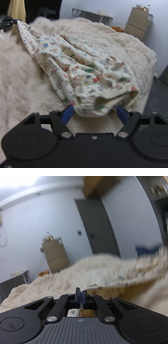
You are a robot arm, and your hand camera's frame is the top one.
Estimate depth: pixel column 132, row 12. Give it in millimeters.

Estimated at 1051 mm.

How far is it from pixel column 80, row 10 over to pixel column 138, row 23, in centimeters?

They're about 133.0 cm apart.

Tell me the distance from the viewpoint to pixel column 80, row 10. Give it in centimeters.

Roughly 169.9 cm.

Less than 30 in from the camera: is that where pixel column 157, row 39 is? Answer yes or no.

No.

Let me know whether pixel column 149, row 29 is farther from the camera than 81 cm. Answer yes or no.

Yes.

